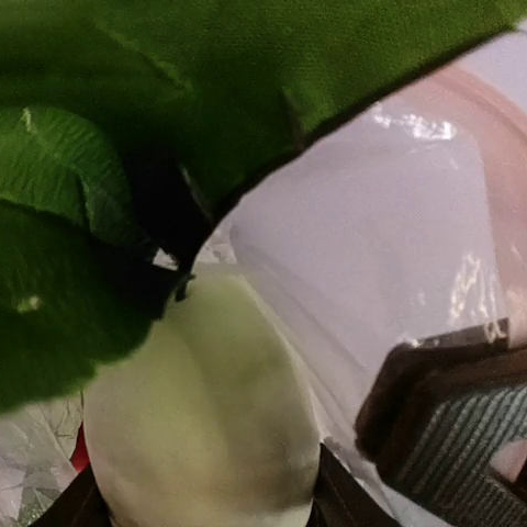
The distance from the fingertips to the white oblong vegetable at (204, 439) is 0.038 metres.
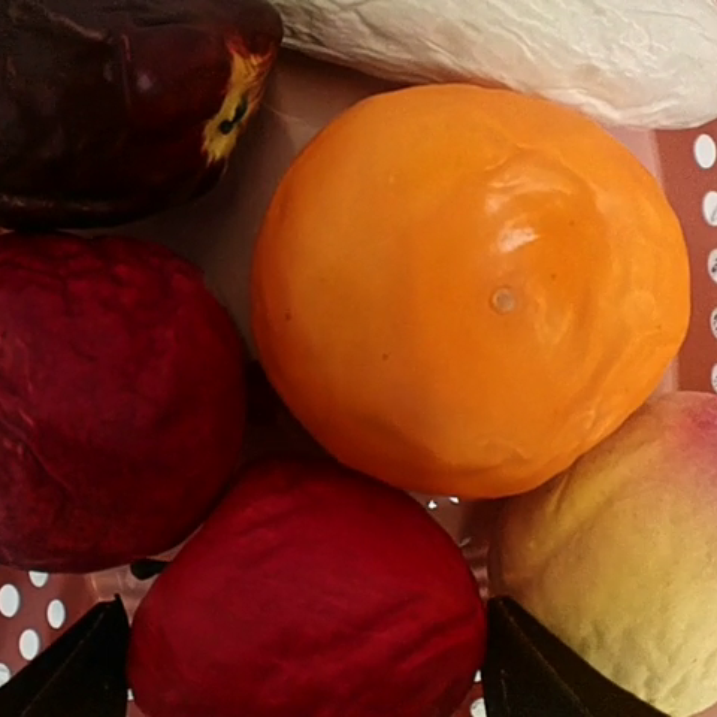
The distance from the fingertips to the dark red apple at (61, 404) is 0.065 metres.
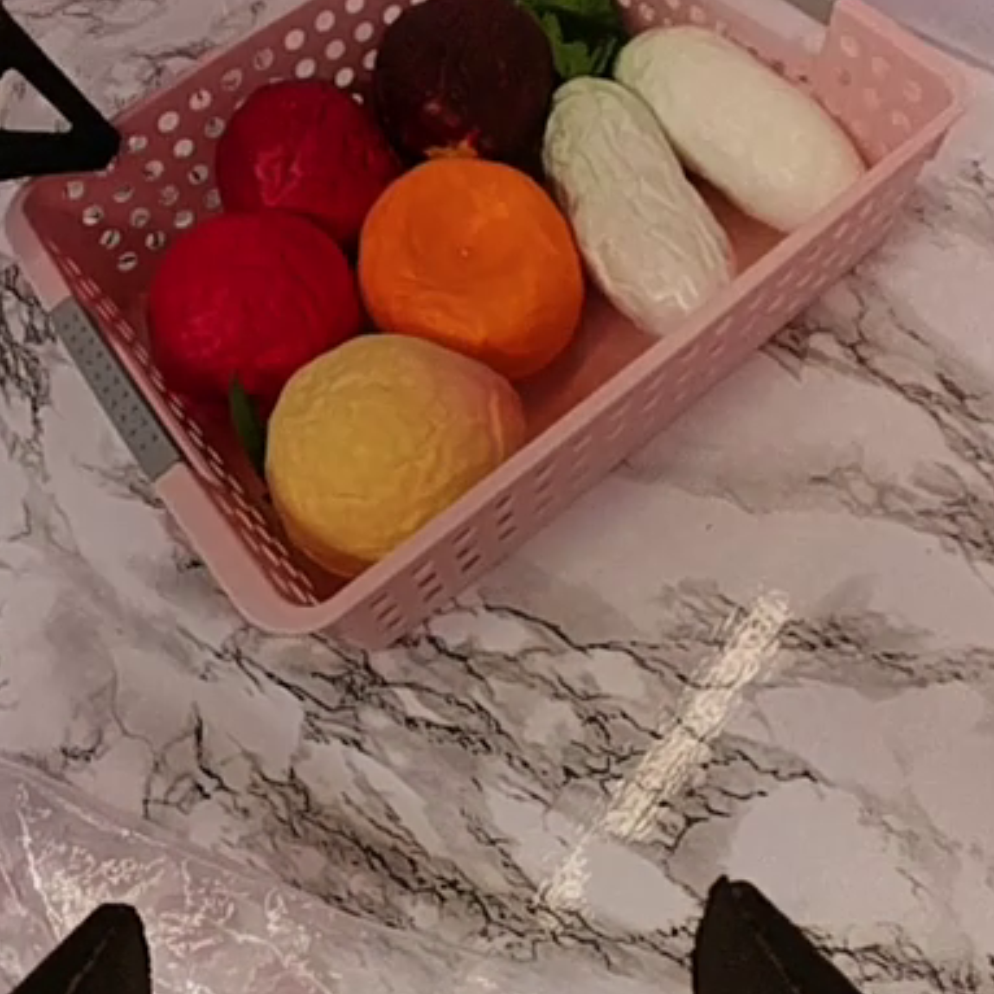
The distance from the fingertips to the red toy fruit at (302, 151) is 0.271 metres.
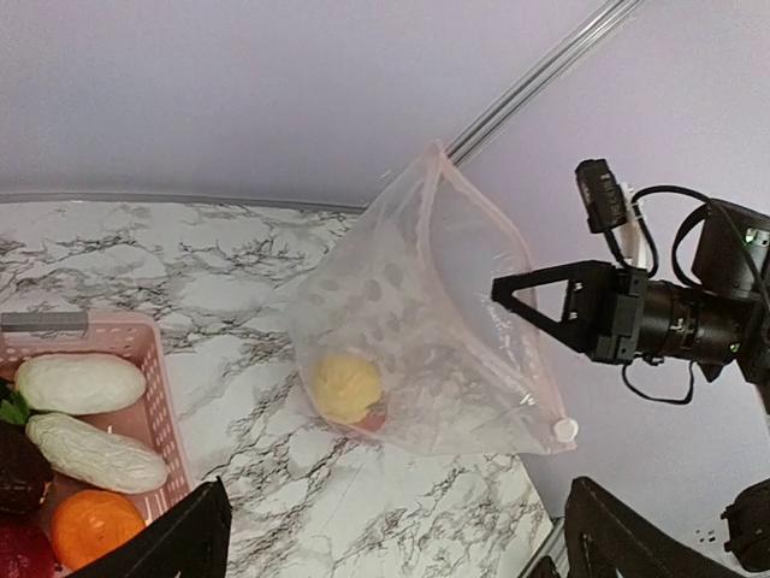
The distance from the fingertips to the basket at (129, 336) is 0.328 metres.
